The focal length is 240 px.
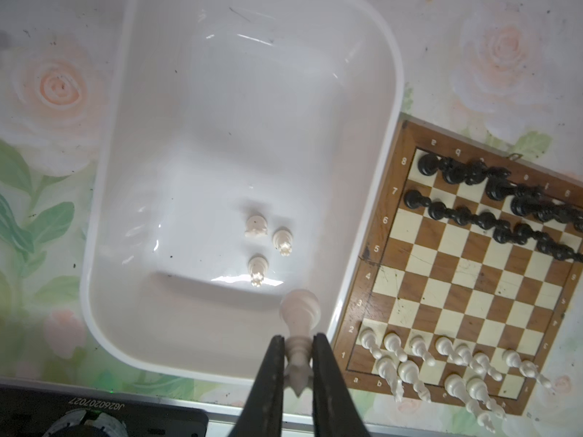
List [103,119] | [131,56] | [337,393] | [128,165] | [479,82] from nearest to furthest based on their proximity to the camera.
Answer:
[337,393] → [131,56] → [128,165] → [103,119] → [479,82]

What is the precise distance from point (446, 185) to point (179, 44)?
0.800 feet

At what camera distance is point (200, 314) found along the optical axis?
0.23 m

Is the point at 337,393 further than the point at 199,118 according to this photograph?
No

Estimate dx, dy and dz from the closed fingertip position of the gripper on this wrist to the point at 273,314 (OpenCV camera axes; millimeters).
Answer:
(-20, 38, 143)

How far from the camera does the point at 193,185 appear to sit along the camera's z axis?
0.21m

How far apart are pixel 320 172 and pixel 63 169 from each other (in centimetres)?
20.8

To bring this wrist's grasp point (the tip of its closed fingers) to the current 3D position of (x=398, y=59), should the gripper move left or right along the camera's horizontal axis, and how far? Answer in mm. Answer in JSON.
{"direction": "right", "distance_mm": 65}

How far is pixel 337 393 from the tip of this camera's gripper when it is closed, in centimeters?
3.1

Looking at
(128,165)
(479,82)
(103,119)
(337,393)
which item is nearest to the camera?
(337,393)

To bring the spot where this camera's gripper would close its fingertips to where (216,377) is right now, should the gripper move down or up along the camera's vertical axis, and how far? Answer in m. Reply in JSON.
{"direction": "down", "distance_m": 0.053}

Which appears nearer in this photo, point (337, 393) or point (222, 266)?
point (337, 393)

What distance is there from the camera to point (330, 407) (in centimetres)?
6.2

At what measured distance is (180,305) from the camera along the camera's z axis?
22.1 centimetres

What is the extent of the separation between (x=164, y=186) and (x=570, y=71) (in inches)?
15.45

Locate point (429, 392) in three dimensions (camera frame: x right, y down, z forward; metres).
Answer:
(0.143, 0.167, 0.254)

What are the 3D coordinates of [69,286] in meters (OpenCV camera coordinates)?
(-0.189, 0.054, 0.218)

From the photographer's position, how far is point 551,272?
24.5 cm

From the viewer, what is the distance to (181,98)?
0.19 meters

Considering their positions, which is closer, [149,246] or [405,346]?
[149,246]

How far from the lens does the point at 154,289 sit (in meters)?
0.21

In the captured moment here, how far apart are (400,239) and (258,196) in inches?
5.27

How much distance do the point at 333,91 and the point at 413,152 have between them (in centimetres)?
8.6

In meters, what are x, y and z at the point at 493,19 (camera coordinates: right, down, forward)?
(0.184, -0.169, 0.212)

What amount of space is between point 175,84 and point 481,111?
10.69 inches

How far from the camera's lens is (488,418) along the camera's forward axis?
21.6 centimetres

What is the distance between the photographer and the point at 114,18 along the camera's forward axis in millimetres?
186
